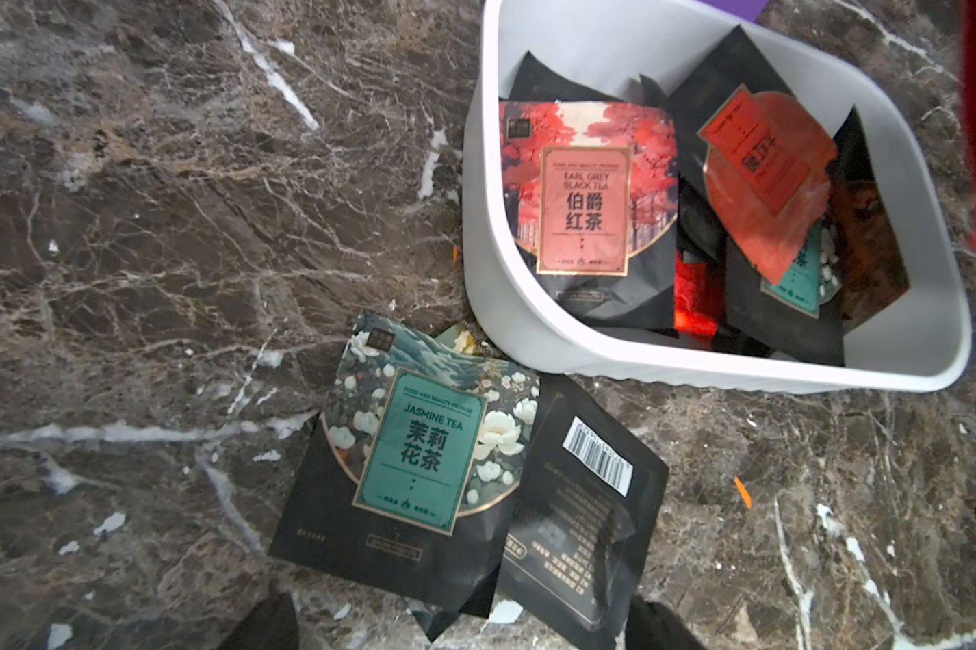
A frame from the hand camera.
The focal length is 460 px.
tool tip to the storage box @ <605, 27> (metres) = 0.240
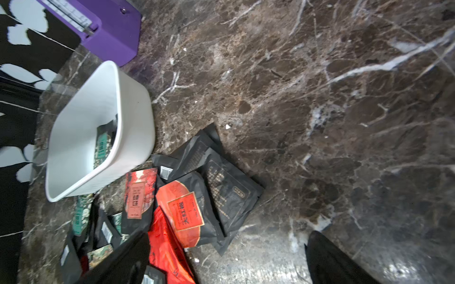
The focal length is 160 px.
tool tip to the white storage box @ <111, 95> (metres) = 0.312
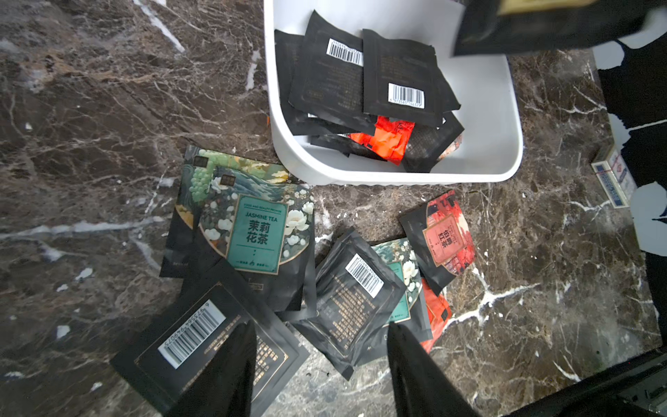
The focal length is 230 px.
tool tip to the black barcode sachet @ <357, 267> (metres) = 0.115
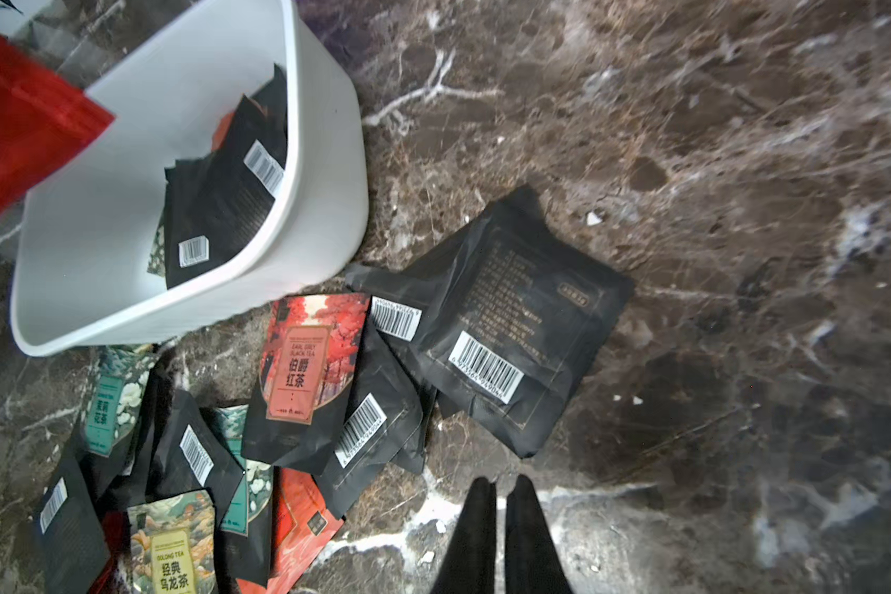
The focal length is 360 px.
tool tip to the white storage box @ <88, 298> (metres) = 0.314
